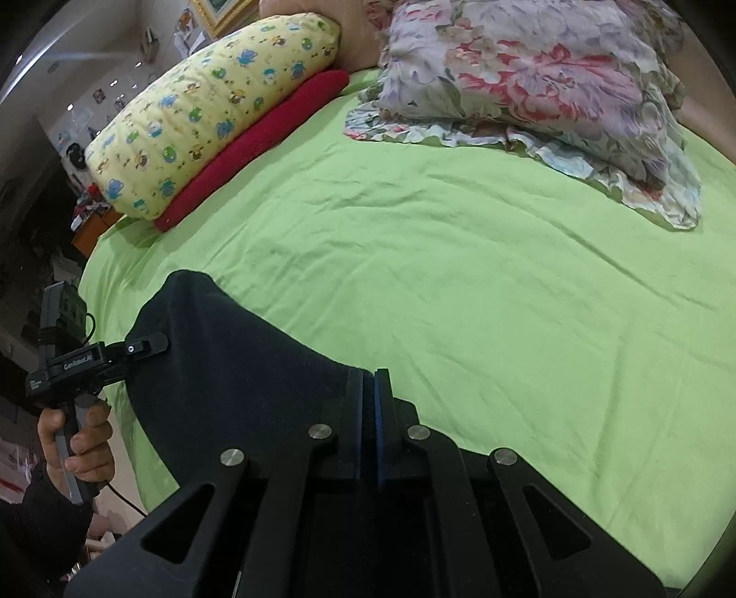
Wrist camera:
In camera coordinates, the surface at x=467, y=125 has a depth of 10.4in.
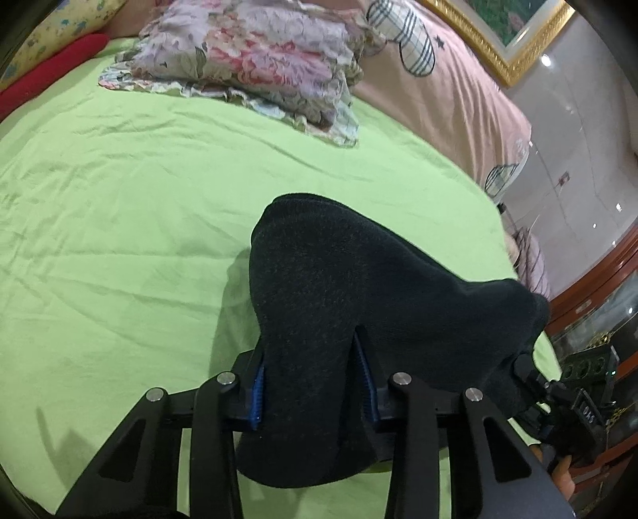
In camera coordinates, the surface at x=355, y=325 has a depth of 4.8in.
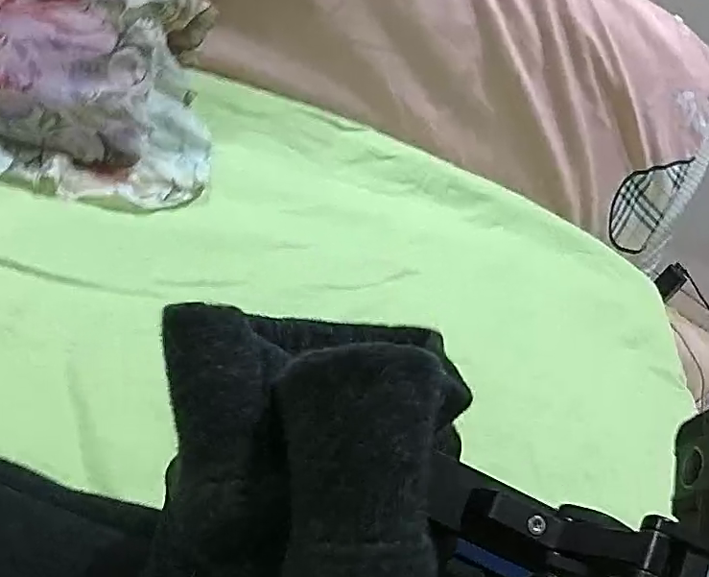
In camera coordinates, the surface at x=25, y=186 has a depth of 13.4in.
